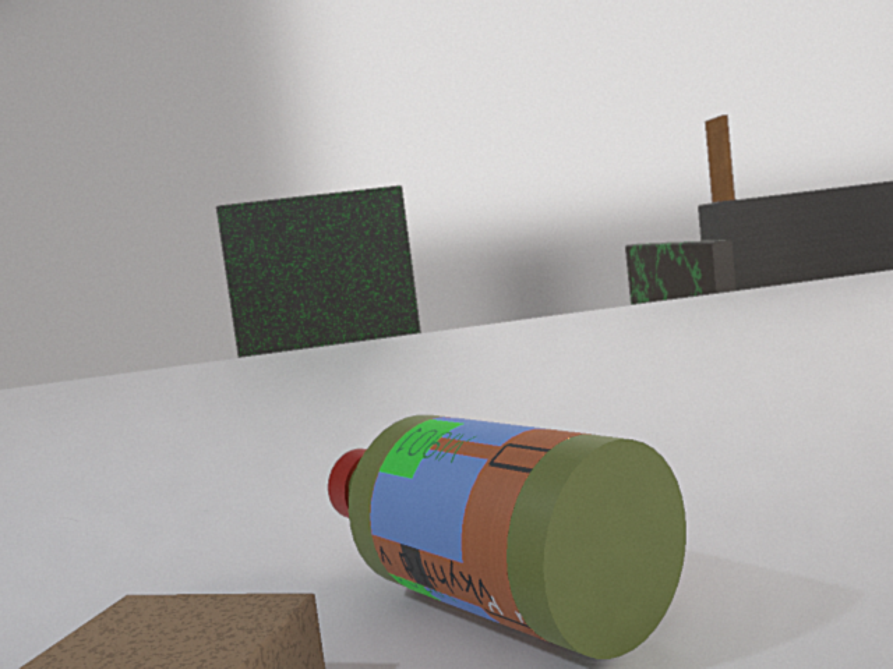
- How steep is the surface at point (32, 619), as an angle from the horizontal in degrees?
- 0 degrees
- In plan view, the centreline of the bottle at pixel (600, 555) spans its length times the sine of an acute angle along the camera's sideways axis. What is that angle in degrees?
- 39 degrees
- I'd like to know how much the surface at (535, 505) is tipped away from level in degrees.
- 54 degrees
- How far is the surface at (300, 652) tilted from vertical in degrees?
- 0 degrees
